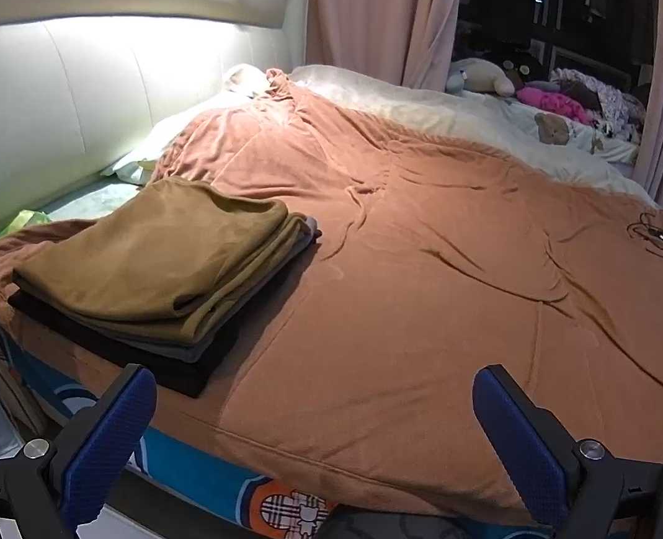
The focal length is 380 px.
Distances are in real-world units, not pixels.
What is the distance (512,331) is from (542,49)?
264.9 centimetres

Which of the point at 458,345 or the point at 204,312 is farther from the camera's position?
the point at 458,345

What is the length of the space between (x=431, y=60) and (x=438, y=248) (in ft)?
4.44

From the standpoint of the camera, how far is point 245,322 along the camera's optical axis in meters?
0.42

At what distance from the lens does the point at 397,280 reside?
0.55 metres

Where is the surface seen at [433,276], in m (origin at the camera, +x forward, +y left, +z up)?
(0.576, -0.157, -0.011)

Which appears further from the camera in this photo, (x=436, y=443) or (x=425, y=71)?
(x=425, y=71)

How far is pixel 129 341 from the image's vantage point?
31.5 cm

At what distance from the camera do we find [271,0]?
1394mm

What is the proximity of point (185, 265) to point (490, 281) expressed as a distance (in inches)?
17.97

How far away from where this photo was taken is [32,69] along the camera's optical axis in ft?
1.49

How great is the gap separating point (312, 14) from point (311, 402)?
1952 mm

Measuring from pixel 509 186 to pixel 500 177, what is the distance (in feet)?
0.15

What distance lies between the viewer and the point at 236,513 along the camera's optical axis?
0.40 meters

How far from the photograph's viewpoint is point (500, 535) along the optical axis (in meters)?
0.27

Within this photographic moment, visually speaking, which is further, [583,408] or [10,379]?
[10,379]

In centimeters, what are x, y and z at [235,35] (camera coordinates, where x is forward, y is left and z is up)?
(112.5, 32.4, 81.5)

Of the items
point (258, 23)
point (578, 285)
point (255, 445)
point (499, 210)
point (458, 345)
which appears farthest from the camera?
point (258, 23)

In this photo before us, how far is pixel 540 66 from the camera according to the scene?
194.2 centimetres

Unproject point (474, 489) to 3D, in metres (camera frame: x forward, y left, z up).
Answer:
(0.276, -0.126, -0.191)

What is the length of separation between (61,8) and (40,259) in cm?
54.1

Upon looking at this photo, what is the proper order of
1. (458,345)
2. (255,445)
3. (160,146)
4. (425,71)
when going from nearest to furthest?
(255,445) → (458,345) → (160,146) → (425,71)

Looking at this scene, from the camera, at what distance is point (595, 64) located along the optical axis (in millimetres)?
1969
